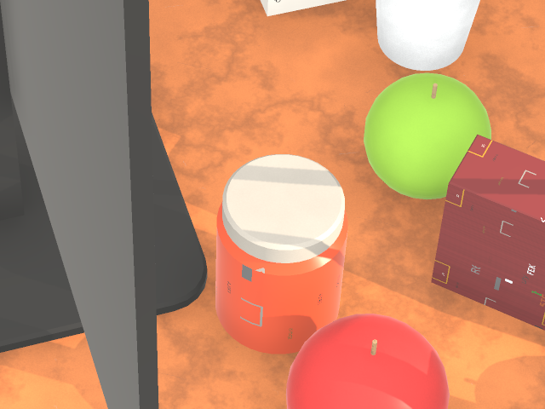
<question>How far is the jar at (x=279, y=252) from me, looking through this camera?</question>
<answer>933 millimetres</answer>
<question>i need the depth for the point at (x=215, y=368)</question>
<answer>1001 millimetres</answer>
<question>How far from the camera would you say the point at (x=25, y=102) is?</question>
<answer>920 millimetres</answer>
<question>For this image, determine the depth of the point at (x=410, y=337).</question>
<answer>931 millimetres</answer>
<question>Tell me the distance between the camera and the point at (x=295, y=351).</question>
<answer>1001 millimetres</answer>
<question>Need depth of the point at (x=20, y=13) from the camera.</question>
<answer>852 millimetres</answer>
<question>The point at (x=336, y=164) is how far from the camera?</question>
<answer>1093 millimetres</answer>
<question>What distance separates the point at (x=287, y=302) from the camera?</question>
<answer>963 millimetres</answer>
